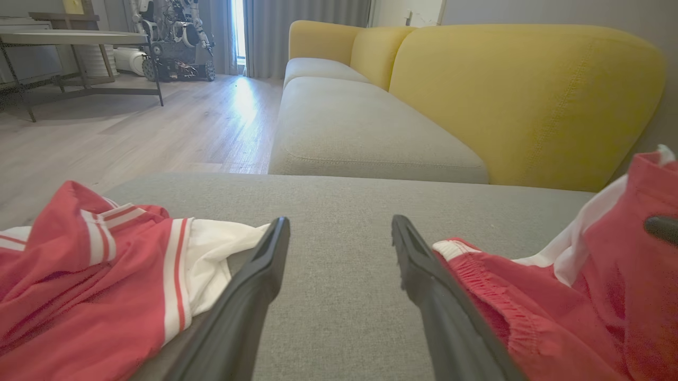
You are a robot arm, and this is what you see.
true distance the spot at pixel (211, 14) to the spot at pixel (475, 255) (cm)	381.3
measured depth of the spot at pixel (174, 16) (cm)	257.6
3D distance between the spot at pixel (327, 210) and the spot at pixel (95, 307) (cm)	22.8
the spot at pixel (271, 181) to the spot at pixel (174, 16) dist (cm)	330.4
